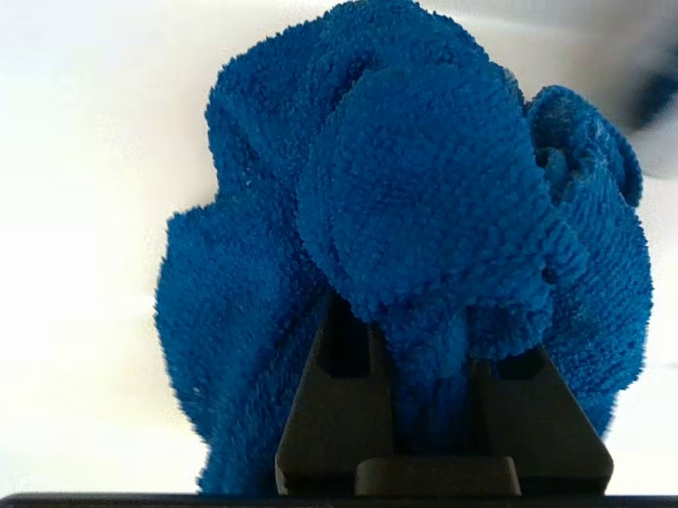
Q1. Who is nearer to the camera, pixel [177, 57] or pixel [156, 460]?
A1. Pixel [177, 57].

Q2. Depth estimate for pixel [47, 25], please. Roughly is fine.
A2. 16 centimeters.

Q3. Need the closer of pixel [40, 21] and pixel [141, 461] to the camera.
A3. Pixel [40, 21].

Q4. Is the gap between the camera and pixel [551, 53] smaller than 7 centimeters? Yes or no?
A4. No.

Q5. In the actual world, pixel [141, 461] is how far from pixel [177, 57]? Roughly is fine.
A5. 17 centimeters.

